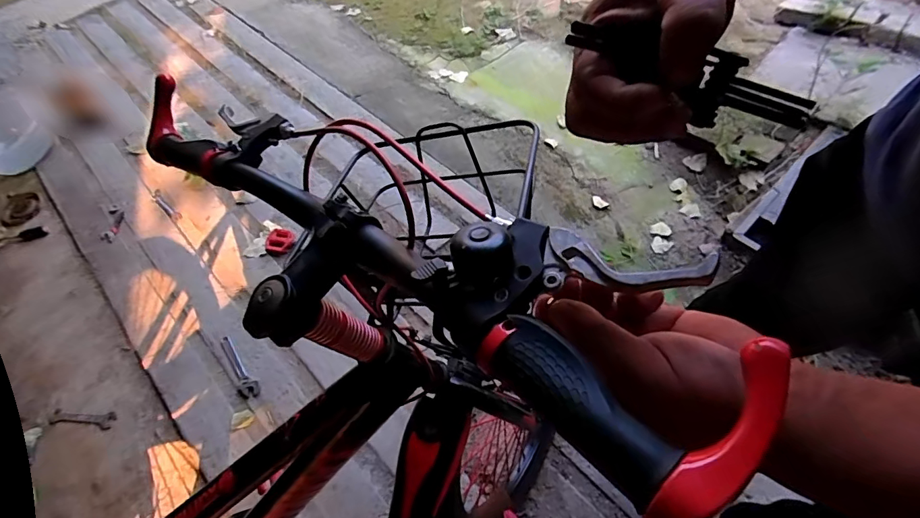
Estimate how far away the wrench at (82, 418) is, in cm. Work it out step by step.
Opposite edges: (49, 418), (116, 420)
Physical size parallel to the image plane ≈ 16.7 cm
Size in pixels = √((116 − 49)² + (420 − 418)²) = 67 px
Focal length ≈ 450 px
Distance = focal length × physical size / size in pixels = 450 × 16.7 / 67 = 112.2 cm
